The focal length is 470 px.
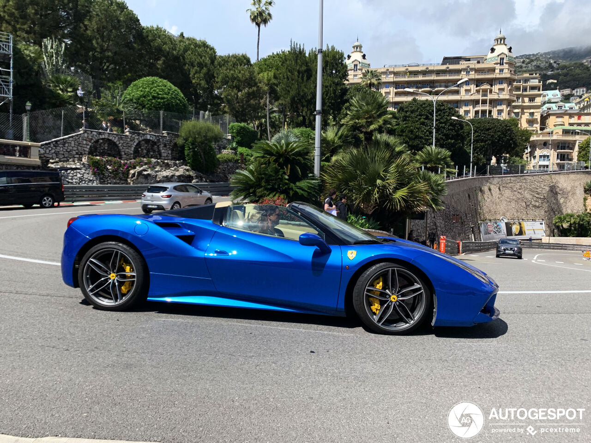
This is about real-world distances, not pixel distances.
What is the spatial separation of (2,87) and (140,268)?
3220 centimetres

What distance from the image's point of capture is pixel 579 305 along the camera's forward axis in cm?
609

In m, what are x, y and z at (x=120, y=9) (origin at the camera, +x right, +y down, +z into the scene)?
(-19.04, -23.06, 51.72)

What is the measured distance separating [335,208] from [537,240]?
55296 mm

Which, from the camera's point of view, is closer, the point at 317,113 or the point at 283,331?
the point at 283,331

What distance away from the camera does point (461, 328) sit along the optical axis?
15.7ft

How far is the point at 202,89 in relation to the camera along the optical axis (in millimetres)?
57312

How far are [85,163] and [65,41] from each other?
2519cm

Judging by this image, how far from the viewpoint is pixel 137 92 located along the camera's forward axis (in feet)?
125

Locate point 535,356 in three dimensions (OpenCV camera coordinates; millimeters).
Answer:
(2014, 1134, 3986)

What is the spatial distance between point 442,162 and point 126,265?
24.2m

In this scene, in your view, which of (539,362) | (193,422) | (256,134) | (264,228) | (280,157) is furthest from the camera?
(256,134)

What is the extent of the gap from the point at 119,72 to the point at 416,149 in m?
42.2

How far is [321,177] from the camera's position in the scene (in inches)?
561

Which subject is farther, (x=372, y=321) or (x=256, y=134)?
(x=256, y=134)

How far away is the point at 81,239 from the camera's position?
513 cm

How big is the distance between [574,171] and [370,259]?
7297cm

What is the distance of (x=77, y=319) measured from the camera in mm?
4703

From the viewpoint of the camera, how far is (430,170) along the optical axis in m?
27.8

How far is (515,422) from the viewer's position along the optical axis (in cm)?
284

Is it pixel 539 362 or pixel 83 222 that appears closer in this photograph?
pixel 539 362

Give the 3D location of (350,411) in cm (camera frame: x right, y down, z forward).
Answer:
(34, 117, 293)

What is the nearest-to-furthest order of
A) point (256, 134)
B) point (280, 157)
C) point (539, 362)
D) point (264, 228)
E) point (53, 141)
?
1. point (539, 362)
2. point (264, 228)
3. point (280, 157)
4. point (53, 141)
5. point (256, 134)
